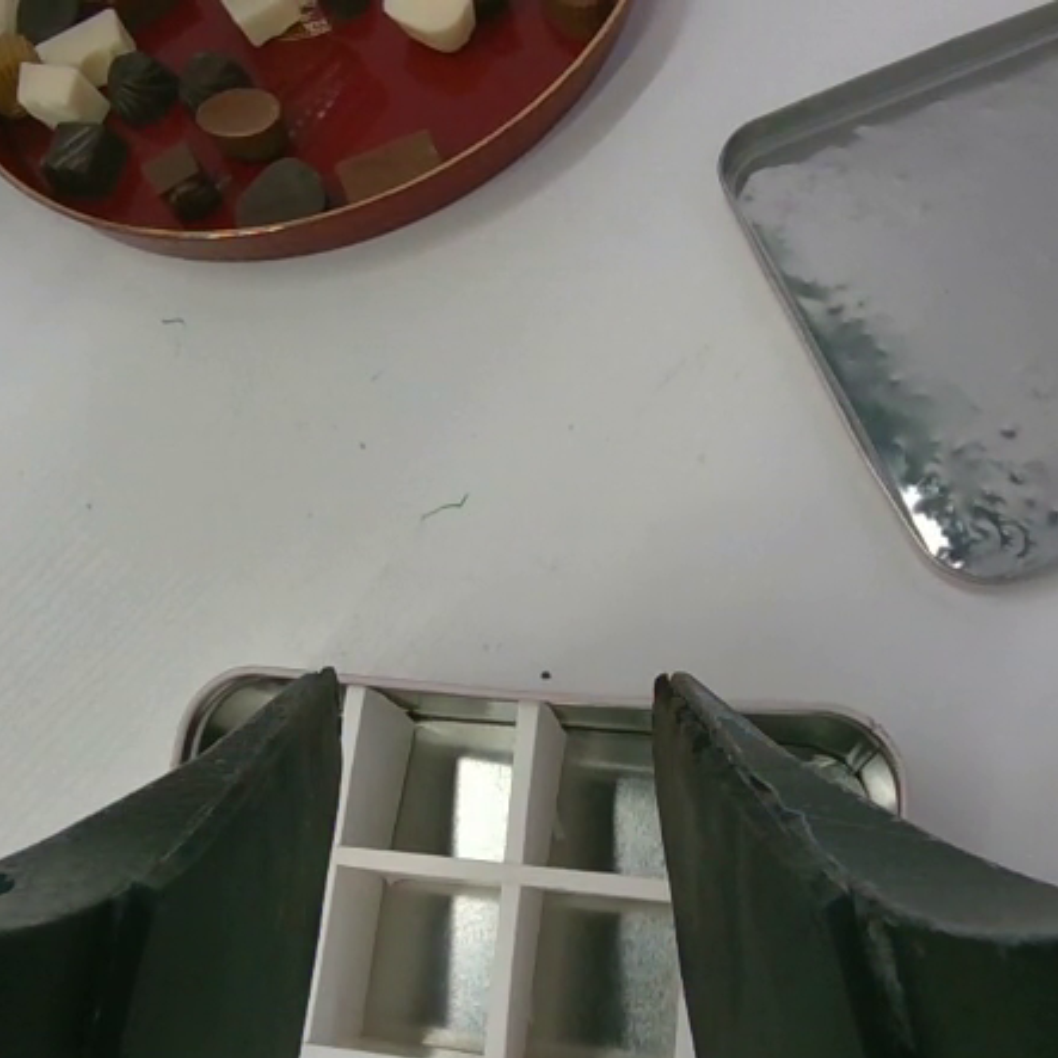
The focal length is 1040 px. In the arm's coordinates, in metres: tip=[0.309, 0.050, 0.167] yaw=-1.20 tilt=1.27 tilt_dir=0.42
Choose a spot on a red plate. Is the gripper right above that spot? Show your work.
Red plate: pixel (364, 84)
Going straight down, the gripper lands at: (584, 834)
Gap right in the picture ≈ -0.079 m
Gap up in the picture ≈ 0.289 m
Picture right, in the arm's axes = (cos(yaw), sin(yaw)) = (cos(-1.20), sin(-1.20)) = (0.362, -0.932)
Picture up, in the arm's axes = (-sin(yaw), cos(yaw)) = (0.932, 0.362)
Move = gap right × picture right + gap up × picture up = -0.079 × (0.362, -0.932) + 0.289 × (0.932, 0.362) = (0.241, 0.178) m
Target = tip + move = (0.309, 0.050) + (0.241, 0.178) = (0.550, 0.228) m
Distance to move = √(0.241² + 0.178²) = 0.300 m
Lined up (within 0.02 m)? 0.300 ≥ 0.02, so no
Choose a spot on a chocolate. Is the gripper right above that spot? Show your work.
Chocolate: pixel (139, 77)
Going straight down, the gripper lands at: (584, 834)
Gap right in the picture ≈ -0.167 m
Gap up in the picture ≈ 0.293 m
Picture right, in the arm's axes = (cos(yaw), sin(yaw)) = (cos(-1.20), sin(-1.20)) = (0.362, -0.932)
Picture up, in the arm's axes = (-sin(yaw), cos(yaw)) = (0.932, 0.362)
Move = gap right × picture right + gap up × picture up = -0.167 × (0.362, -0.932) + 0.293 × (0.932, 0.362) = (0.213, 0.262) m
Target = tip + move = (0.309, 0.050) + (0.213, 0.262) = (0.522, 0.312) m
Distance to move = √(0.213² + 0.262²) = 0.338 m
Lined up (within 0.02 m)? 0.338 ≥ 0.02, so no
